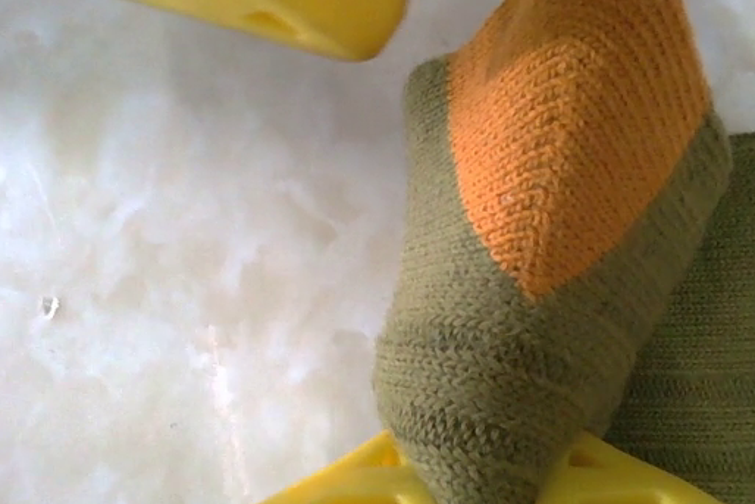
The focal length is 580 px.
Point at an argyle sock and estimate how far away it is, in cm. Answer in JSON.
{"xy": [567, 146], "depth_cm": 7.3}
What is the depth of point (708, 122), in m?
0.084
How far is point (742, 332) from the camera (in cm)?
11.5
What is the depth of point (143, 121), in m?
0.139
